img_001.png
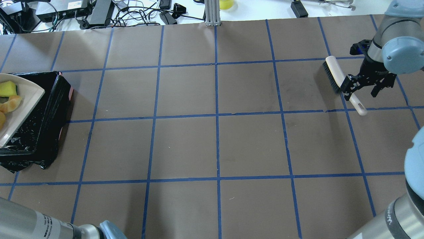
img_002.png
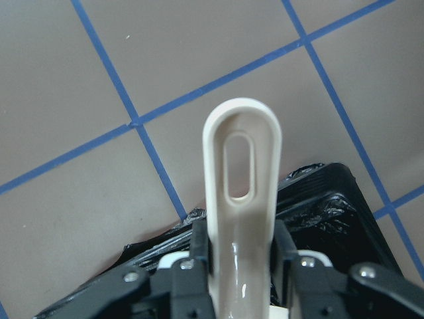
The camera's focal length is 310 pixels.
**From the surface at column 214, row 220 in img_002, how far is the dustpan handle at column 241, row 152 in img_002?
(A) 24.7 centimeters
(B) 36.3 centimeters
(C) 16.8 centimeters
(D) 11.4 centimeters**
(A) 24.7 centimeters

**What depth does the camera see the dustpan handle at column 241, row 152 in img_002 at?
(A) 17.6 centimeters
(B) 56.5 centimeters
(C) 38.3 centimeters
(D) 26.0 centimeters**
(C) 38.3 centimeters

